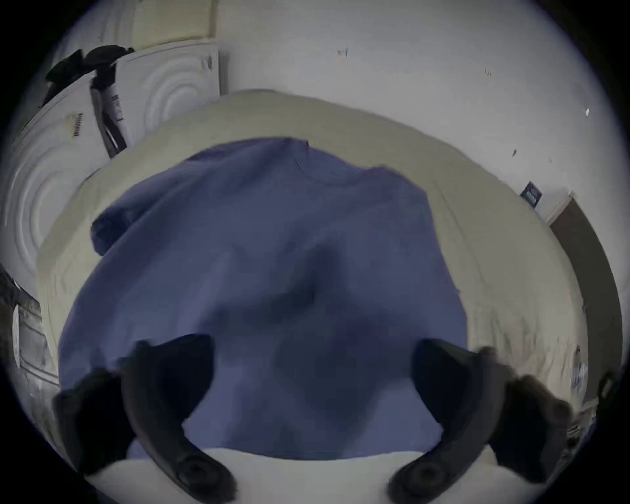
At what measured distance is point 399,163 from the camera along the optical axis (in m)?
0.29

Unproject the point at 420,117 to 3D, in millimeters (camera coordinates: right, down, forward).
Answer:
(480, -616, 613)

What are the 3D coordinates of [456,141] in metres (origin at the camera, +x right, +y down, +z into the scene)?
(0.678, -0.537, 0.617)

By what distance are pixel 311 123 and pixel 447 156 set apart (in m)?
0.46

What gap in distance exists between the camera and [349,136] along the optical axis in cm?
33.4

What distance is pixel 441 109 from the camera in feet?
1.78

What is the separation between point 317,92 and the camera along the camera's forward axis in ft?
2.19

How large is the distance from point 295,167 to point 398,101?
778 mm

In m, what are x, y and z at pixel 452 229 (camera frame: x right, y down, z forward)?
(0.188, -0.032, 0.210)

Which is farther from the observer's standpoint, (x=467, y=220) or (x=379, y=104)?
(x=379, y=104)

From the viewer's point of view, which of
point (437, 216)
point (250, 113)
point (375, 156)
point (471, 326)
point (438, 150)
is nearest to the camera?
point (471, 326)

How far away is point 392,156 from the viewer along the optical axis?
0.31 metres

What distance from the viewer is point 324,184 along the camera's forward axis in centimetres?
22.4

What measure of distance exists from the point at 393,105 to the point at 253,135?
731 mm

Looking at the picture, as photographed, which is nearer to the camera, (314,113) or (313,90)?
(314,113)

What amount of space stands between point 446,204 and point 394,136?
0.947 ft

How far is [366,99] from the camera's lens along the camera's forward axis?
63.8 cm

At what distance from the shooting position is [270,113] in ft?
1.23

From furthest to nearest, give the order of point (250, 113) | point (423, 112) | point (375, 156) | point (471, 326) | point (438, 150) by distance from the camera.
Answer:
point (423, 112), point (438, 150), point (250, 113), point (375, 156), point (471, 326)

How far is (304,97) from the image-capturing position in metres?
0.59

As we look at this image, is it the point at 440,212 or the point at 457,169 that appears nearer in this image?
the point at 440,212

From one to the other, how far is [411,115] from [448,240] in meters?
0.79

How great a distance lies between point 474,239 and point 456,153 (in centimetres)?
60.7
